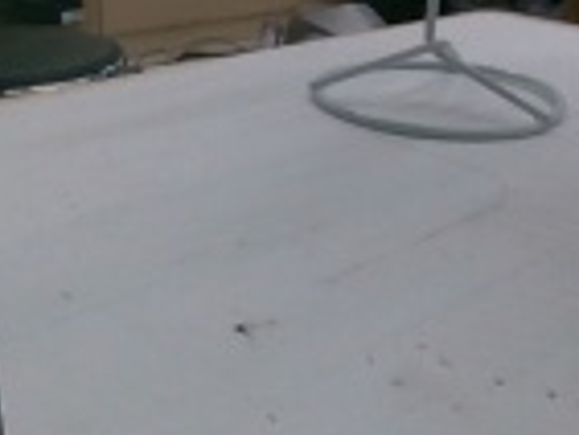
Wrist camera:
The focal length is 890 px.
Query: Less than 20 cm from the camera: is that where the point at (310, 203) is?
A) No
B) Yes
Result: A
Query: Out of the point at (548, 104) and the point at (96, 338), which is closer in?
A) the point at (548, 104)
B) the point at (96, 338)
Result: B
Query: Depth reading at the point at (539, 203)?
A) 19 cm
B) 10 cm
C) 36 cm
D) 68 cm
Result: C
